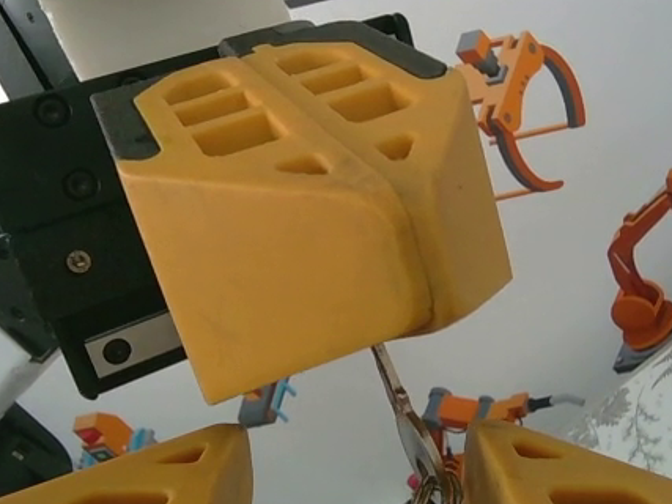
Work out how far pixel (400, 117) is from the camera's viewpoint. (in centimetres) Return JSON.
Answer:
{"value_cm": 8.2}
Looking at this photo, what's the depth of pixel (170, 147), in centimetres? Return JSON.
Answer:
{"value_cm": 8.0}
Give the 3D distance separating pixel (13, 32) and pixel (170, 147). (in centimetres) Return JSON.
Answer:
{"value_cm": 15.8}
Tell me the distance from the camera to pixel (441, 210). (in centimetres) Return JSON.
Answer:
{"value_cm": 6.6}
closer to camera: pixel (636, 348) or pixel (13, 32)? Return JSON.
Answer:
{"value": "pixel (13, 32)"}
How much distance separates the camera from pixel (114, 397), in centimetres? Return JSON.
Answer:
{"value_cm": 71.9}
Could you estimate how far pixel (435, 230) is from the camera, in centimetres? Return JSON.
Answer:
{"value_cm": 6.4}
